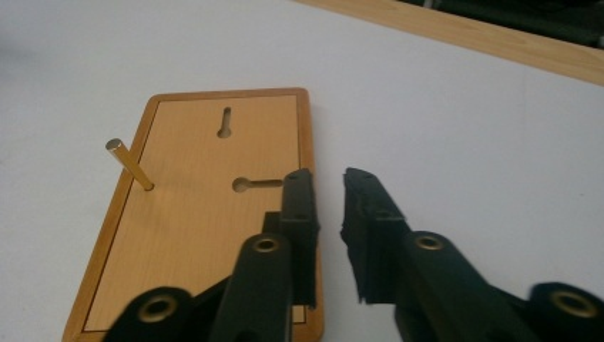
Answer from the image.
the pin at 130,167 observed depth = 7.0 inches
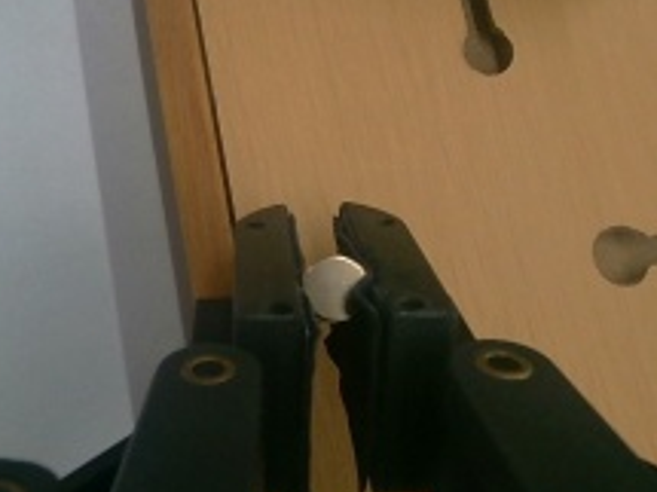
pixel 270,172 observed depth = 4.1 inches
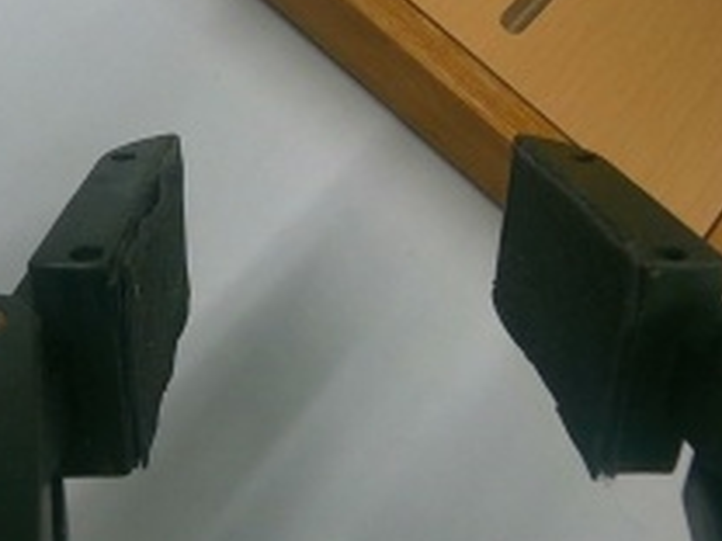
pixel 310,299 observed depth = 5.8 inches
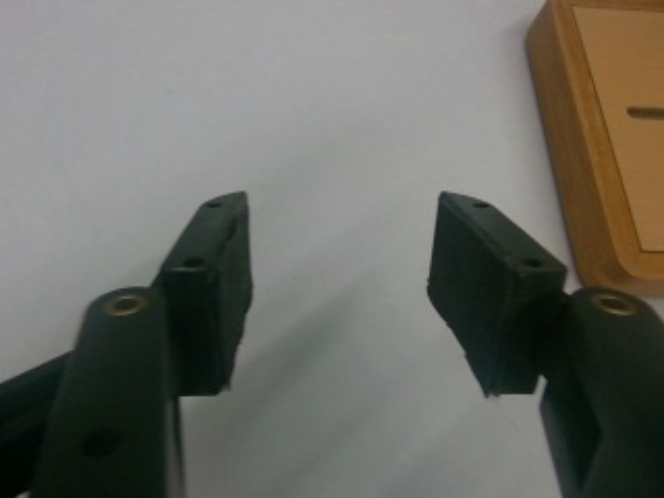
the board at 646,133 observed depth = 6.4 inches
